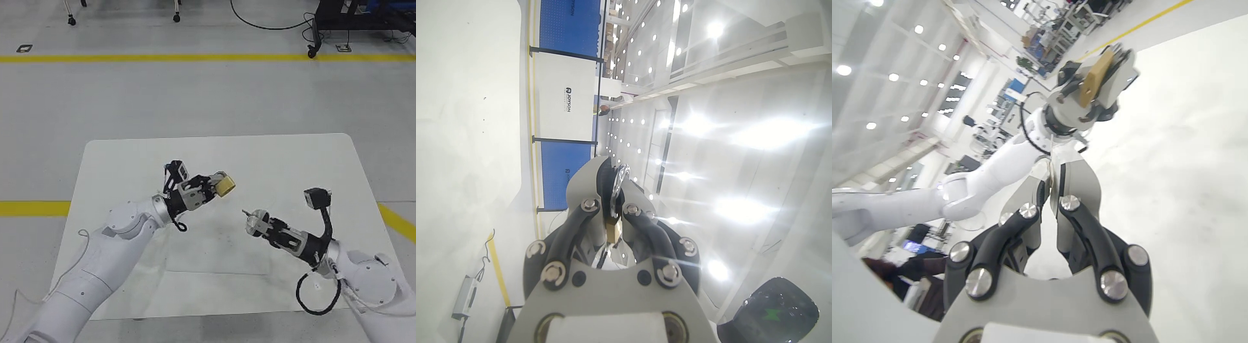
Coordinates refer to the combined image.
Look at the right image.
Taking 0.3 m as the threshold, is the padlock located at (1095,76) beyond it from the camera?
no
Is the surface at (872,154) or is the surface at (1126,180) the farther one from the camera?
the surface at (872,154)
Which is nearer to us in this shot, the surface at (972,110) or the surface at (1081,17)?
the surface at (1081,17)
which one is more distant the surface at (888,69) or the surface at (1080,72)
the surface at (888,69)
